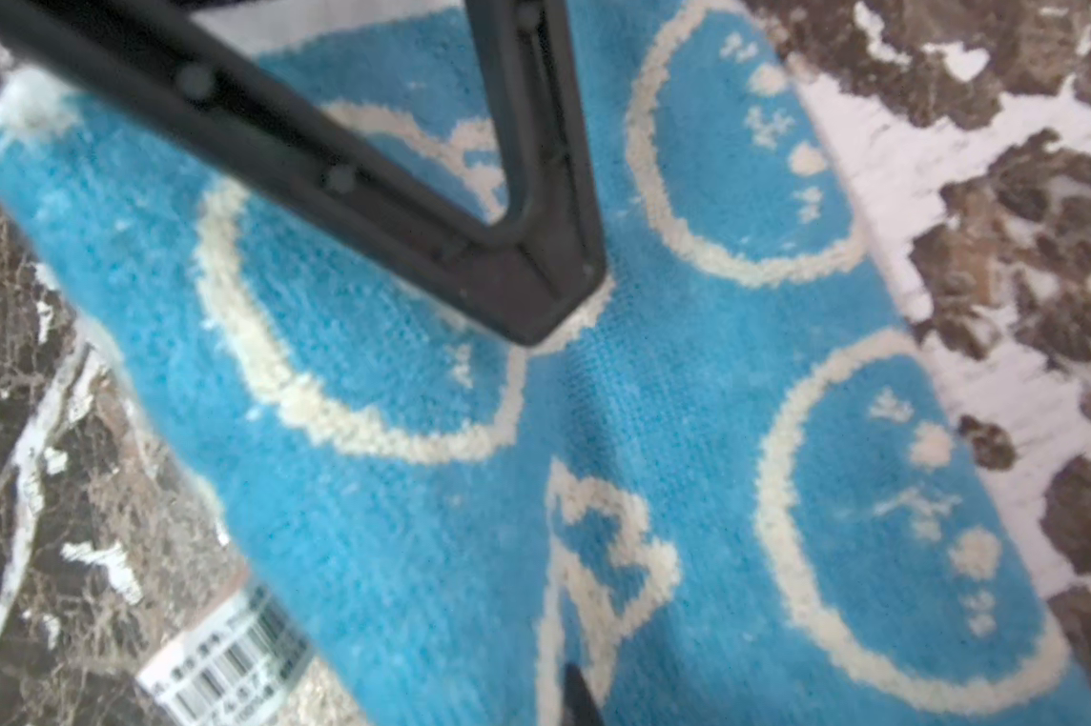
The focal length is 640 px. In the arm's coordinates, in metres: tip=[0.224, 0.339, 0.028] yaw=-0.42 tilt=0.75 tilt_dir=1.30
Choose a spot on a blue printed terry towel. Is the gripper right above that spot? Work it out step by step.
Blue printed terry towel: pixel (677, 408)
Going straight down, the gripper lands at: (490, 700)
Gap right in the picture ≈ 0.031 m
Gap up in the picture ≈ 0.041 m
Picture right, in the arm's axes = (cos(yaw), sin(yaw)) = (cos(-0.42), sin(-0.42)) = (0.913, -0.408)
Picture up, in the arm's axes = (-sin(yaw), cos(yaw)) = (0.408, 0.913)
Move = gap right × picture right + gap up × picture up = 0.031 × (0.913, -0.408) + 0.041 × (0.408, 0.913) = (0.045, 0.025) m
Goal = tip + move = (0.224, 0.339) + (0.045, 0.025) = (0.269, 0.364) m
Length of the move = √(0.045² + 0.025²) = 0.051 m
Lined up (within 0.02 m)? 0.051 ≥ 0.02, so no
